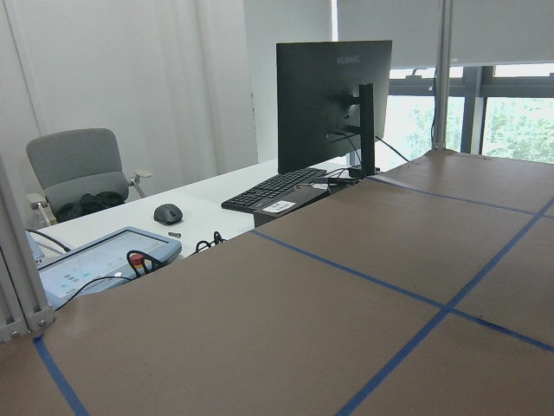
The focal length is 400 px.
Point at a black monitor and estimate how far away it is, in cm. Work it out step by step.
Location: (331, 82)
Edges: (334, 42), (334, 157)
Span in pixels = 157 - 42 = 115 px
Real span ≈ 30.4 cm
Depth = focal length * real span / span in pixels = 400 * 30.4 / 115 = 105.7 cm
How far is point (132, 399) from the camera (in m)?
0.413
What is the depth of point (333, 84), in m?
1.071
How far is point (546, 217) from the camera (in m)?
0.759
